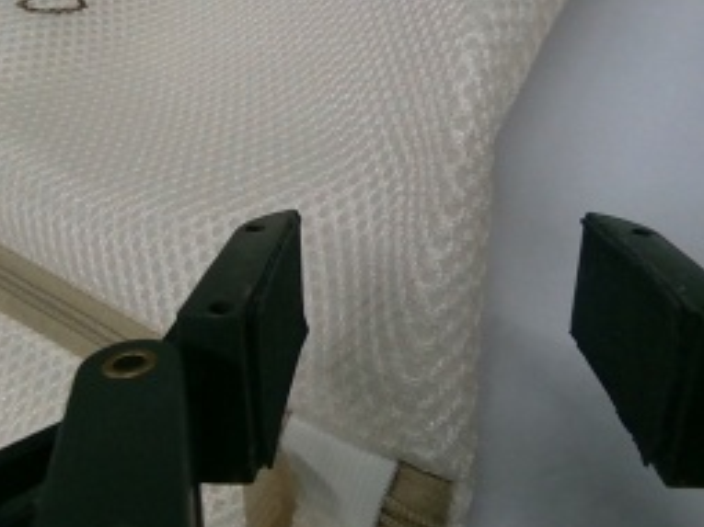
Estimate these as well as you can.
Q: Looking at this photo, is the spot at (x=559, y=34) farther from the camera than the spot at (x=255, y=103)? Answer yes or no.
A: No
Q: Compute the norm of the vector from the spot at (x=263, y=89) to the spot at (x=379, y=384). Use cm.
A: 11.4 cm
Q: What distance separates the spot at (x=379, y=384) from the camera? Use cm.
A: 11.9 cm
